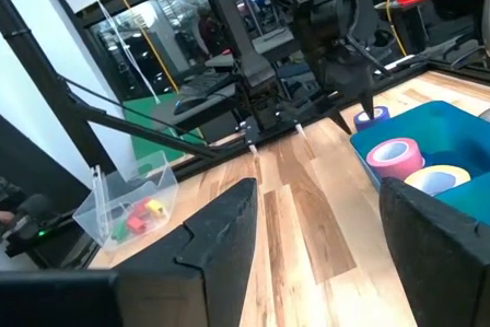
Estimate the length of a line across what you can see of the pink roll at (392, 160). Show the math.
Actual size ≈ 4.9 cm
Opposite edges: (374, 170), (418, 148)
Size in the image = √((418 − 374)² + (170 − 148)²) = 49 px
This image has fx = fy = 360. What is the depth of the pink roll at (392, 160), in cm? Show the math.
Depth = focal length × actual size ÷ size in the image = 360 × 4.9 ÷ 49 = 36.0 cm
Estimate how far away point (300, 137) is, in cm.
72.4
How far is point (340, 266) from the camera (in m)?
0.354
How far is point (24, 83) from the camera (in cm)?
256.2
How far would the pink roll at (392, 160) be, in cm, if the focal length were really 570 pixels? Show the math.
Depth = focal length × actual size ÷ size in the image = 570 × 4.9 ÷ 49 = 57.0 cm
